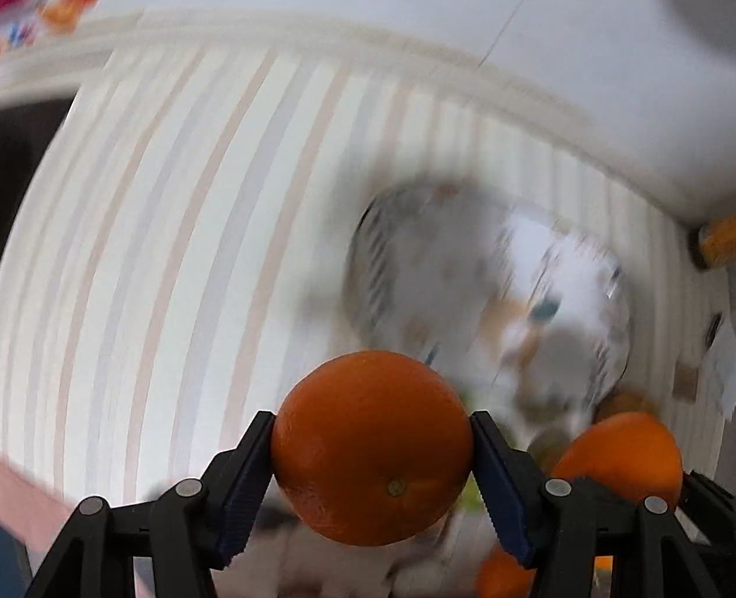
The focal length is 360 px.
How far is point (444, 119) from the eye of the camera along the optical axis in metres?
0.334

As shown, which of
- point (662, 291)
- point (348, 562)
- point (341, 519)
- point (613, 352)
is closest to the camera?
point (341, 519)

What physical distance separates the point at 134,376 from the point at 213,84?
11.58 inches

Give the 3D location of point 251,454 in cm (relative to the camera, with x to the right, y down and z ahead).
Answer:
(-3.2, 4.2, 8.7)

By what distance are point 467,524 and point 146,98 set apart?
528mm

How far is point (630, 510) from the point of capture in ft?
0.194

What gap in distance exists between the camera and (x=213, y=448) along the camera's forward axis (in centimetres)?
24.3

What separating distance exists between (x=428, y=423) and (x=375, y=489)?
0.023 metres

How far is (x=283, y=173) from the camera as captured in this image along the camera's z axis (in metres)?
0.294

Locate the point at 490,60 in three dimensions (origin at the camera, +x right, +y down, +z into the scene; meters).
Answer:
(0.113, -0.224, 0.266)

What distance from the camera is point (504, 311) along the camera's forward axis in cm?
29.7

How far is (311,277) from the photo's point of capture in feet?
0.924

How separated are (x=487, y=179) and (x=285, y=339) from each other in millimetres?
244

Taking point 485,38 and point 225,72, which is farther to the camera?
point 225,72

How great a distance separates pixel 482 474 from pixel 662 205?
498mm

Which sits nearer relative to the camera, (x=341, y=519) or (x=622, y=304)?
(x=341, y=519)

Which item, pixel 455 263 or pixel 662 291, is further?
pixel 662 291

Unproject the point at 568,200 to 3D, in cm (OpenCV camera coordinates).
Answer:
(22.2, -11.3, 34.5)

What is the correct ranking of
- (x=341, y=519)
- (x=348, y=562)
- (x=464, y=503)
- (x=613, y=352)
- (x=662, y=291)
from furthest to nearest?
(x=662, y=291), (x=613, y=352), (x=464, y=503), (x=348, y=562), (x=341, y=519)

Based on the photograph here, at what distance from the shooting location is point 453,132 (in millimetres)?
333

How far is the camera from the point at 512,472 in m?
0.077

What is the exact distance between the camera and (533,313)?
0.302 metres

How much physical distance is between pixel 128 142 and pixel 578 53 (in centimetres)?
42.9
